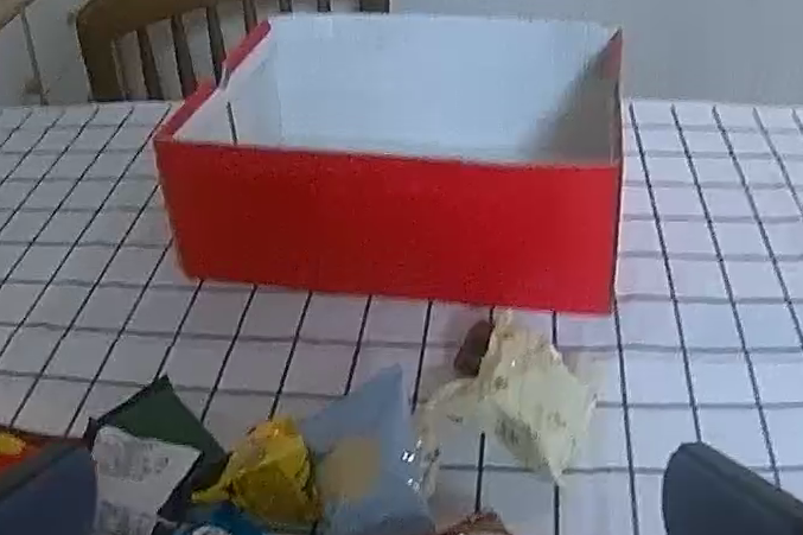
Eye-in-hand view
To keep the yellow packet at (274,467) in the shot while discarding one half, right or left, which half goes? right
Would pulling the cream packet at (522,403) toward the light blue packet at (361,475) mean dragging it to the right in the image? no
